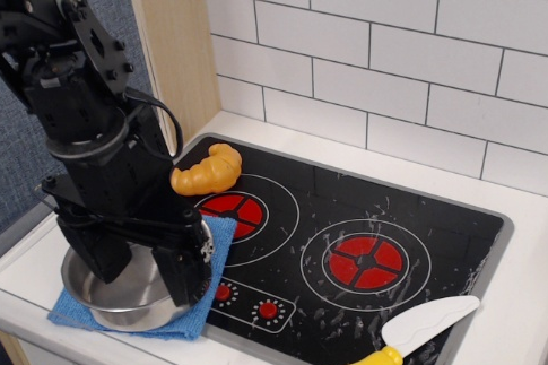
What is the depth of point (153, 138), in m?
0.36
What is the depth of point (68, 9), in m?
0.28
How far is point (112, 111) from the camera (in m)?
0.33
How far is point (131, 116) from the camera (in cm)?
33.9
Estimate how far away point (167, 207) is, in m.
0.35
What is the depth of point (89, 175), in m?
0.34
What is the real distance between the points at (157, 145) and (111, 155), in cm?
3.5
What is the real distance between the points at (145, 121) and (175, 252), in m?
0.07
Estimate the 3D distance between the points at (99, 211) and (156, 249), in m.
0.04
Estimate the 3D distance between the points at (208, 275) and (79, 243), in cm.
7.4
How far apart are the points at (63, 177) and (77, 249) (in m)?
0.04
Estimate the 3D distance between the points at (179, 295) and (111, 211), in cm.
6.0
